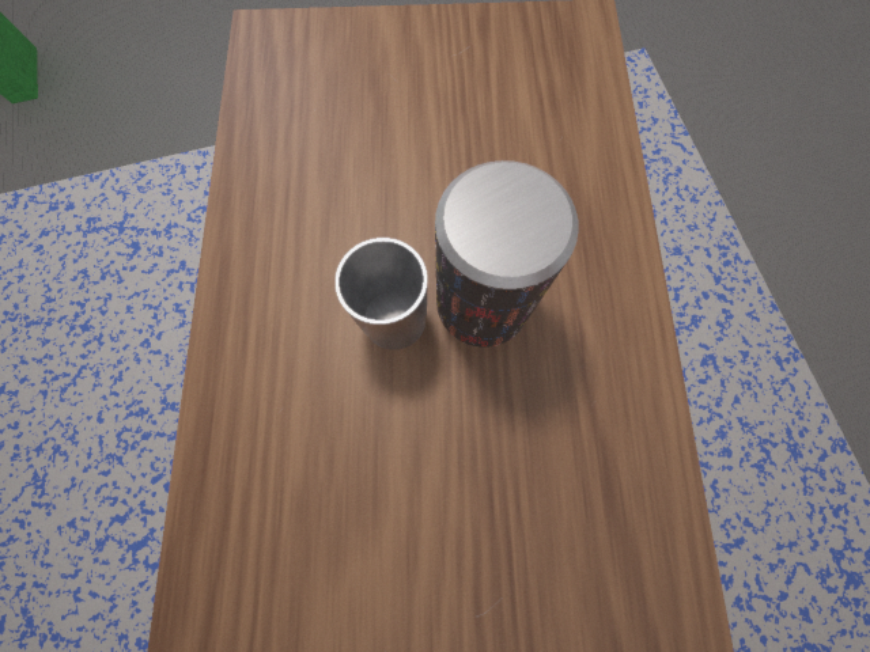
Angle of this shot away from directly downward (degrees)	16
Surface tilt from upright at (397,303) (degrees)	90
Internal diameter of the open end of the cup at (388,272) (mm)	47
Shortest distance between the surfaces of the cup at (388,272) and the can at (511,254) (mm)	6
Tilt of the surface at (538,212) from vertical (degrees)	90
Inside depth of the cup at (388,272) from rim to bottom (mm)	73
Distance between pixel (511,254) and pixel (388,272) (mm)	114
